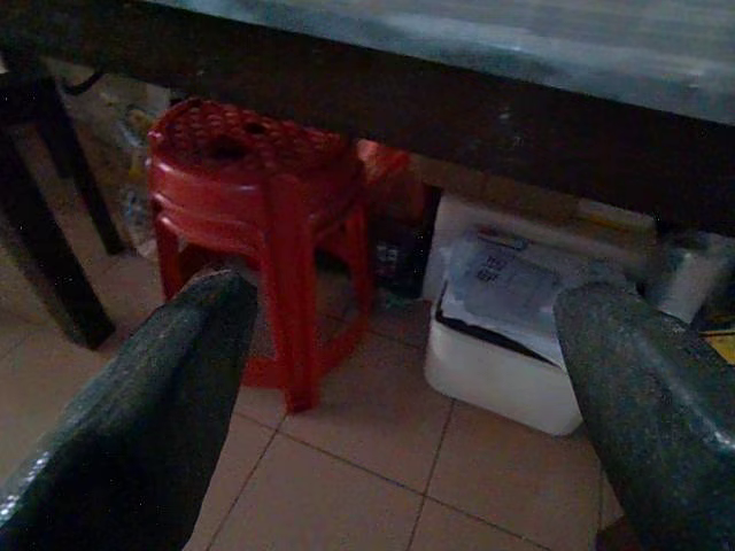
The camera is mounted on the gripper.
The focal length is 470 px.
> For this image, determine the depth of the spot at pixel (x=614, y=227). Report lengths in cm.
83.8 centimetres, roughly.
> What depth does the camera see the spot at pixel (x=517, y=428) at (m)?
0.865 metres or so.
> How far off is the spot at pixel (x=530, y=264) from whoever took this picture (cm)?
I'd estimate 79.1 centimetres.
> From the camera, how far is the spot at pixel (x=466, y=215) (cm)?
About 86.9 centimetres.
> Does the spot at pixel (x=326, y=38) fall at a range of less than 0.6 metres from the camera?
Yes
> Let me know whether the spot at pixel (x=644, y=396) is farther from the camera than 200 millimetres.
No
